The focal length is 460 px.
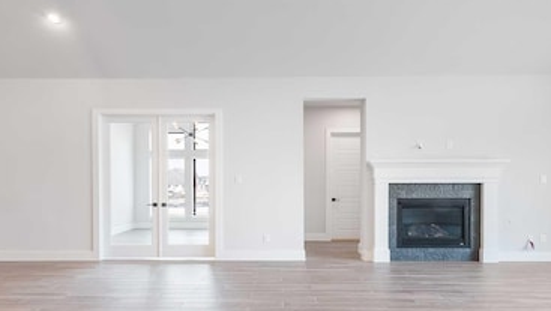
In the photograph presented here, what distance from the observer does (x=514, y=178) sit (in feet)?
24.1

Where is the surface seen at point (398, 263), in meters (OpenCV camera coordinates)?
(1.87, 1.65, 6.96)

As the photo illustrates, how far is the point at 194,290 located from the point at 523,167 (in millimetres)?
5469

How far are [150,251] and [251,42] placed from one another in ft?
11.9

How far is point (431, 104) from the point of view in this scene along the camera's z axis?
745cm

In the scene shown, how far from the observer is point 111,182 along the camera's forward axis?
24.4ft

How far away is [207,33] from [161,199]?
106 inches

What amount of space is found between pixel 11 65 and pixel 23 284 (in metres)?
3.50

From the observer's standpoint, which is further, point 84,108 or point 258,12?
point 84,108

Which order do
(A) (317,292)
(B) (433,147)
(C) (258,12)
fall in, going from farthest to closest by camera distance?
(B) (433,147)
(C) (258,12)
(A) (317,292)

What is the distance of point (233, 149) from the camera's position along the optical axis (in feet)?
24.2

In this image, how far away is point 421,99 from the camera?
7.46 m

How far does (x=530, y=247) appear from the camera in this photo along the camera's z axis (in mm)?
7252

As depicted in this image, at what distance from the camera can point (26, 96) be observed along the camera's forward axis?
7400mm

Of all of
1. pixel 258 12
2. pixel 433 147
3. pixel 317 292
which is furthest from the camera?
pixel 433 147

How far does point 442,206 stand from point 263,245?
291cm

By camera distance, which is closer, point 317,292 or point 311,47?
point 317,292

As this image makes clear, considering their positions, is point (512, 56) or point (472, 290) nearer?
point (472, 290)

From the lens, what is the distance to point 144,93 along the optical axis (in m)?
7.46

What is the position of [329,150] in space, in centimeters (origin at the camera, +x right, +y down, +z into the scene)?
(116, -8, 1000)

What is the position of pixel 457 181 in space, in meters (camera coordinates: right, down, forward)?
(2.82, 0.41, 7.24)

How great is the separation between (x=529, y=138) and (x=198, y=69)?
17.3 feet

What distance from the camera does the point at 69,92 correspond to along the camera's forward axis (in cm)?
743
